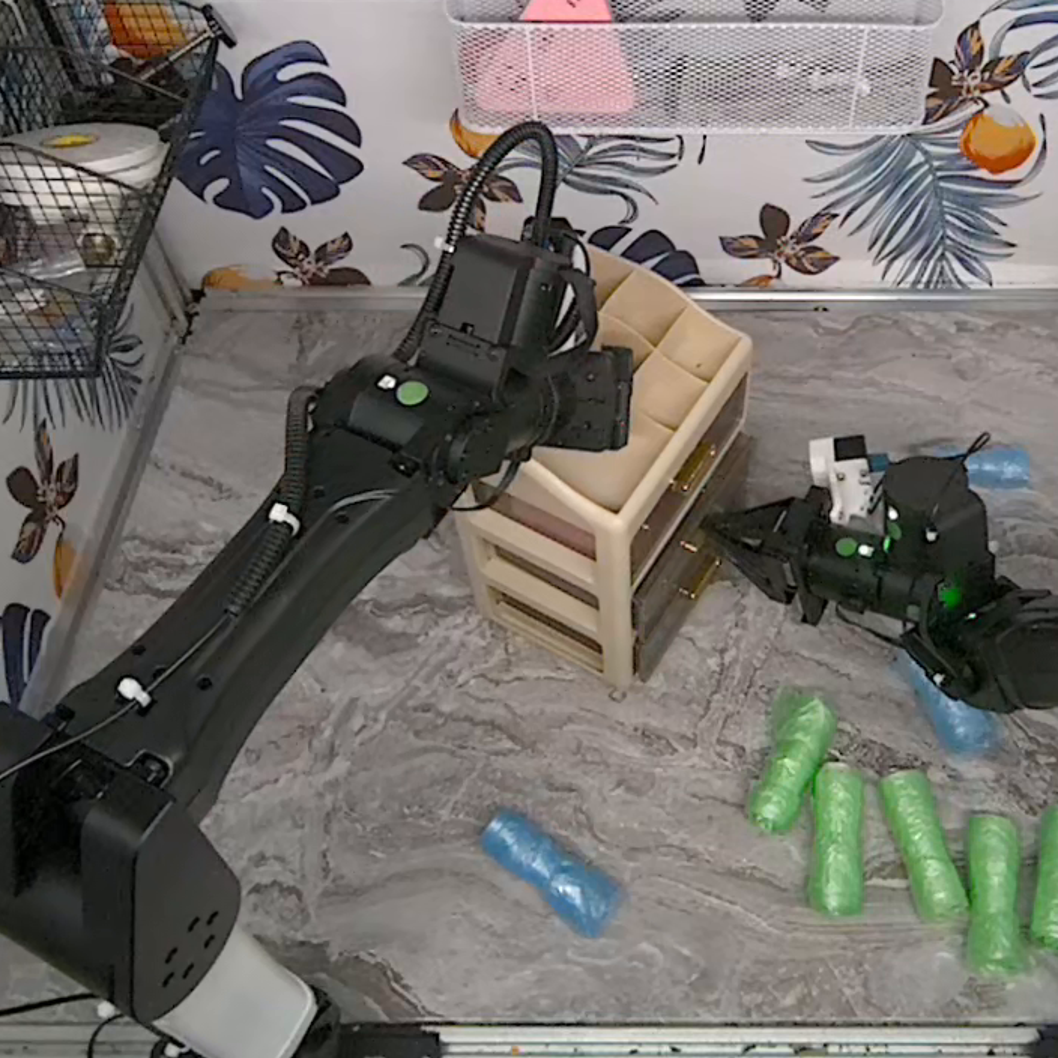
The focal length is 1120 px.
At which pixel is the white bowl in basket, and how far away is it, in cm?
(78, 173), 80.8 cm
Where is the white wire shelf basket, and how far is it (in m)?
(660, 36), 1.045 m
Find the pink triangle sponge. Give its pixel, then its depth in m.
(555, 62), 0.891 m
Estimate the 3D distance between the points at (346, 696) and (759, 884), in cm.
37.3
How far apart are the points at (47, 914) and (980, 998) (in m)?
0.630
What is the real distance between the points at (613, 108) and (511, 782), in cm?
55.5
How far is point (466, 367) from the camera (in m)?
0.603
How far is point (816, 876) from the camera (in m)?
0.837
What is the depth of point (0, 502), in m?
0.977
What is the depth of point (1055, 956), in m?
0.816
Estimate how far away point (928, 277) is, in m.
1.284
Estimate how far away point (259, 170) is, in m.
1.160
